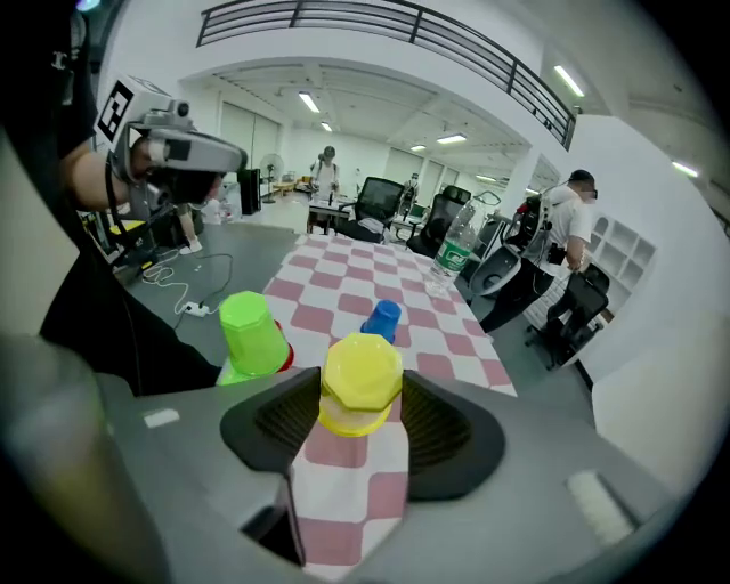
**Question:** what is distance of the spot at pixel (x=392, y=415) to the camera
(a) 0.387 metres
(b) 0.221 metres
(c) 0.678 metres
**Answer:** b

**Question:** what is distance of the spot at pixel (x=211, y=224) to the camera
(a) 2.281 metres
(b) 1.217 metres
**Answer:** a

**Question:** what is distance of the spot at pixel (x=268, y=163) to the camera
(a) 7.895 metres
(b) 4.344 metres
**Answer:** b

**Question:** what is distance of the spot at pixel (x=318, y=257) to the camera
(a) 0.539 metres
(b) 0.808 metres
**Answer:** a

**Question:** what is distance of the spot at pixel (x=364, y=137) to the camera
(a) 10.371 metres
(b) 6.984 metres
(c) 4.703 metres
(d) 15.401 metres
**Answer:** c

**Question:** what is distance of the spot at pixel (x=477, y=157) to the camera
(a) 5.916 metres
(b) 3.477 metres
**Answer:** b

